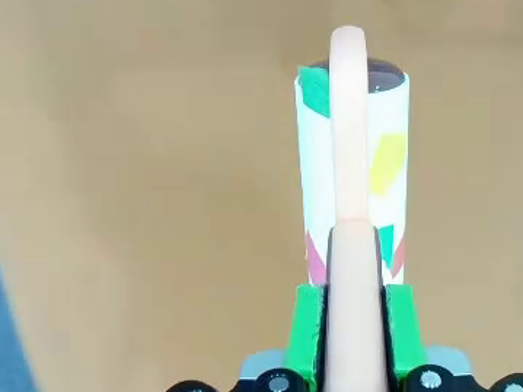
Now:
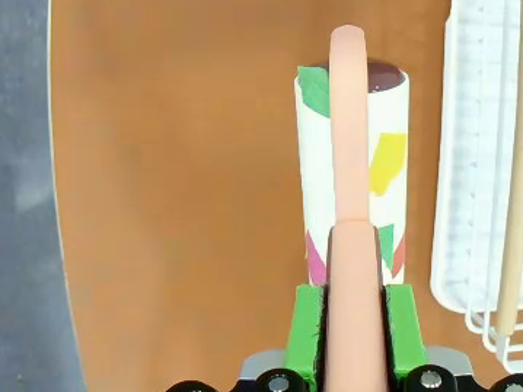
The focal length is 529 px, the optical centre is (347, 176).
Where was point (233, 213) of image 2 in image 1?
[161, 229]
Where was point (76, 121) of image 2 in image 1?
[5, 154]
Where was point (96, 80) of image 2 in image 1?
[19, 112]
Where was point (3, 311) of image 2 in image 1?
out of view
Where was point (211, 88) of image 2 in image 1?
[127, 108]
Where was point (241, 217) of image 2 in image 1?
[169, 232]
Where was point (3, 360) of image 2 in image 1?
out of view
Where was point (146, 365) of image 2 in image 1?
[99, 382]
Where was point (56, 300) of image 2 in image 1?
hidden
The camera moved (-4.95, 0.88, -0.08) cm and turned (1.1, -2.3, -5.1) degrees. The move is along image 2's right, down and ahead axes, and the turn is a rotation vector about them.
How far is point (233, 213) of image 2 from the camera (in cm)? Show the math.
Same point in image 1: (161, 229)
Lens distortion: too large to triangulate
Depth by eye ≈ 43.8 cm
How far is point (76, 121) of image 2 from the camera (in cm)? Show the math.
Same point in image 1: (5, 154)
Lens distortion: too large to triangulate
Depth by eye ≈ 40.6 cm
